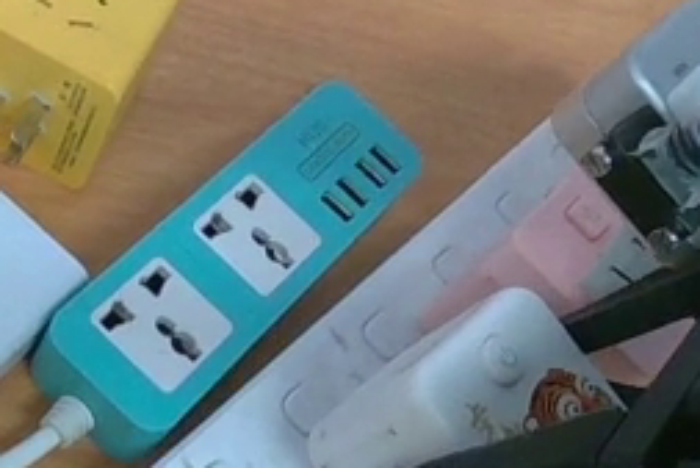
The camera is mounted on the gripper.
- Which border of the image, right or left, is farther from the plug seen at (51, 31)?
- right
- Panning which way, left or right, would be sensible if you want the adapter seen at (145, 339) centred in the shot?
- left
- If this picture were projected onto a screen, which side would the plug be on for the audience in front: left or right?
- left
